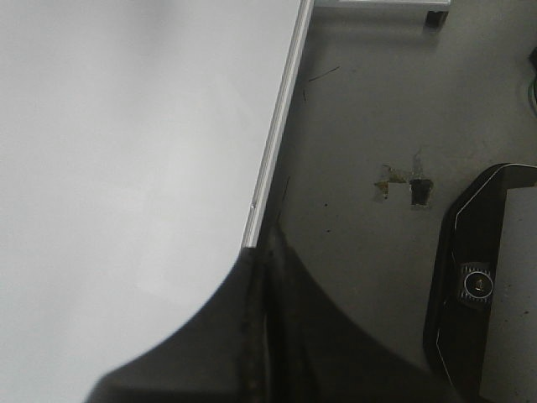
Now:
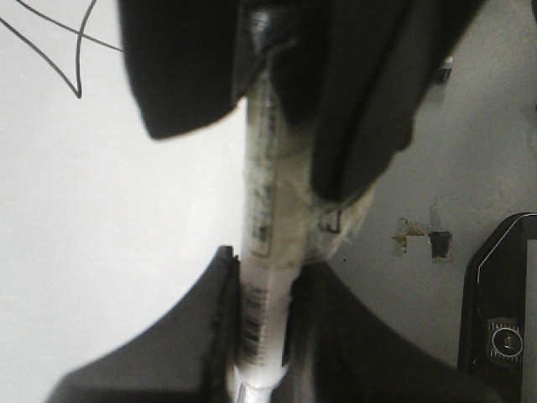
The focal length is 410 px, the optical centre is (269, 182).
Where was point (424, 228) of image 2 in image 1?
[406, 176]
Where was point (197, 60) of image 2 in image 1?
moved
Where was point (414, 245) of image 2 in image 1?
[396, 192]
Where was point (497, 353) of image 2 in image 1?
[467, 295]
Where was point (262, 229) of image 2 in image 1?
moved
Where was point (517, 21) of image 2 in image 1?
out of view
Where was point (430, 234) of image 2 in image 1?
[412, 182]
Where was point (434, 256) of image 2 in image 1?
[414, 203]
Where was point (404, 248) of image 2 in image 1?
[385, 195]
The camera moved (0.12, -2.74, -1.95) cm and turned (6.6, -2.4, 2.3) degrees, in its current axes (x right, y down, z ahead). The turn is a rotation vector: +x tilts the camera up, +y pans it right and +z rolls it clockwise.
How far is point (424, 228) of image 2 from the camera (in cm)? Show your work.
Match in image 1: (406, 176)
Lens distortion: small
Corrected for the turn = (406, 176) rotated by (-6.6, 2.4, -2.3) degrees = (427, 218)
Parallax in y = 218 - 228 = -10 px
Pixels from centre = 218 - 182 = 36 px
Depth = (focal length * move down - pixels from centre * move ahead) / parallax = (410 * (-2.74) - 36 * (-1.95)) / (-10) = (-1123.4 - (-70.2)) / (-10) = -1053.2 / (-10) = 105.3 cm
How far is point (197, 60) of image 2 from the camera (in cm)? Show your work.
Match in image 1: it moved, so can't triangulate
Depth: about 7.3 cm
